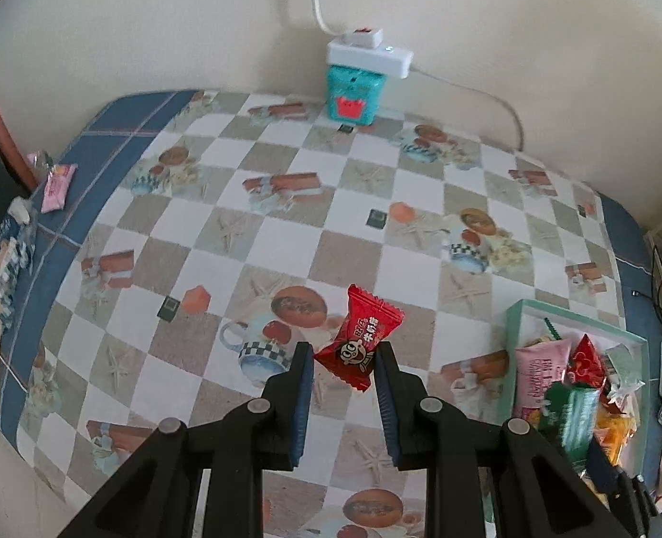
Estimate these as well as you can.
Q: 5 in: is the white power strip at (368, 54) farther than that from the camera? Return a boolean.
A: true
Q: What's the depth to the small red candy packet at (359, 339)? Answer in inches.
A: 4.8 in
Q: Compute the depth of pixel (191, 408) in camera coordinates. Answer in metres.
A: 0.221 m
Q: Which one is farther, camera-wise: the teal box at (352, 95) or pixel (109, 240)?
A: the teal box at (352, 95)
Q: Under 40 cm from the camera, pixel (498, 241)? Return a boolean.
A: true
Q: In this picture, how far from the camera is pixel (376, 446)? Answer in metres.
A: 0.217 m
